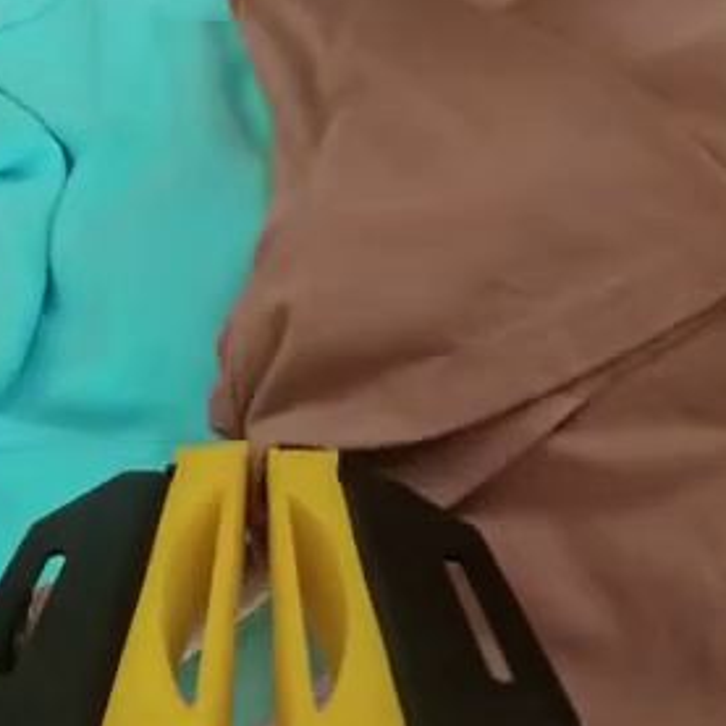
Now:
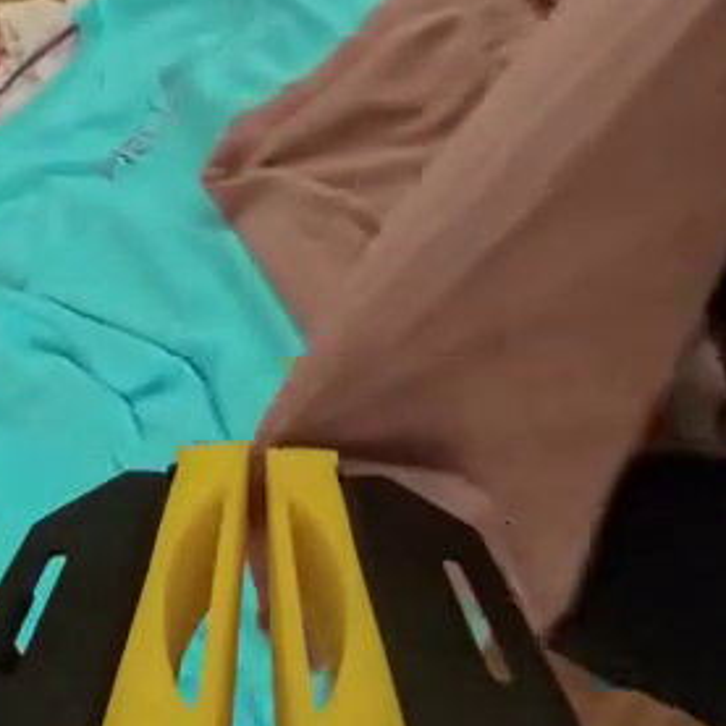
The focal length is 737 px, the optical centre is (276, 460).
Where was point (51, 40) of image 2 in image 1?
out of view
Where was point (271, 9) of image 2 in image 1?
out of view
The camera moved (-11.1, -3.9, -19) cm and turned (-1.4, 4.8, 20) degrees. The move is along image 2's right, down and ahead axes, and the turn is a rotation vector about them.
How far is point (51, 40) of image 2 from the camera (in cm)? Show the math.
Same point in image 1: out of view, so can't triangulate
Depth ~ 68.8 cm
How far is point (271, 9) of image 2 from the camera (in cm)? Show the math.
Same point in image 1: out of view, so can't triangulate
Depth ~ 56.7 cm
